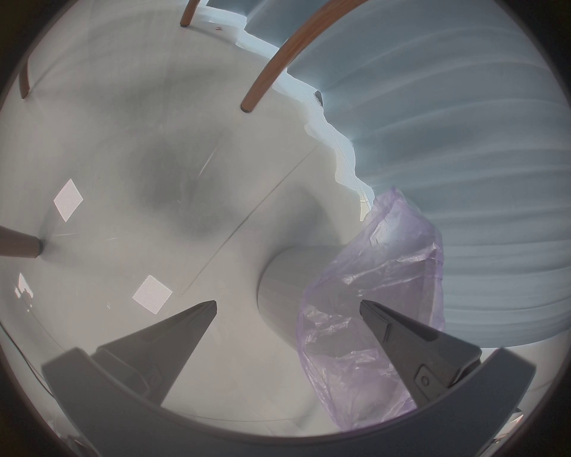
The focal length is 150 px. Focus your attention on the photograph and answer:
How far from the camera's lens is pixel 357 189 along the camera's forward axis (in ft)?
1.711

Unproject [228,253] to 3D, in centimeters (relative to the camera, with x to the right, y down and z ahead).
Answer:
(-9.0, 4.0, 23.6)

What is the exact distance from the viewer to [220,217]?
23.2 centimetres

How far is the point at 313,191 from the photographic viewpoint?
37.1cm

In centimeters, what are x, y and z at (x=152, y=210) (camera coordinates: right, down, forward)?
(-18.1, -2.5, 17.1)

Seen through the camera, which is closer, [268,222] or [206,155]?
[206,155]

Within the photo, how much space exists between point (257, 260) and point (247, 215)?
0.263 ft

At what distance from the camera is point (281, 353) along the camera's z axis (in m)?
0.277

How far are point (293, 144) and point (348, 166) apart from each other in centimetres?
25.3

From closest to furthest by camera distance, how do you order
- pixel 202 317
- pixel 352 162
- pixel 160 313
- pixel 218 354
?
pixel 202 317, pixel 160 313, pixel 218 354, pixel 352 162

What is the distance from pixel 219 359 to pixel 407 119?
688mm

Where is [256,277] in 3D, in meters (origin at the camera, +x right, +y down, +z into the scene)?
(-0.050, 0.085, 0.264)

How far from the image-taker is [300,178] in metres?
0.345

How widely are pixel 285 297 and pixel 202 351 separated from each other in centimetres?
16.3

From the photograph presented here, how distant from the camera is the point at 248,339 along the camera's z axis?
23.7cm

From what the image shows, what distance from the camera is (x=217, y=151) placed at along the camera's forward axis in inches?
9.11

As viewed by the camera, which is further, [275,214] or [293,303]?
[275,214]

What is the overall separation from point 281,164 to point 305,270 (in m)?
0.220

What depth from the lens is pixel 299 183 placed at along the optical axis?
0.343 meters

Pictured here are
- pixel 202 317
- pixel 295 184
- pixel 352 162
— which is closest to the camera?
pixel 202 317

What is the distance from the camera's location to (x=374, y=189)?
53.1 centimetres

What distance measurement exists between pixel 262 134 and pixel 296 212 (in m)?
0.181

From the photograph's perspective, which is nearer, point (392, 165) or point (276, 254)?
point (276, 254)
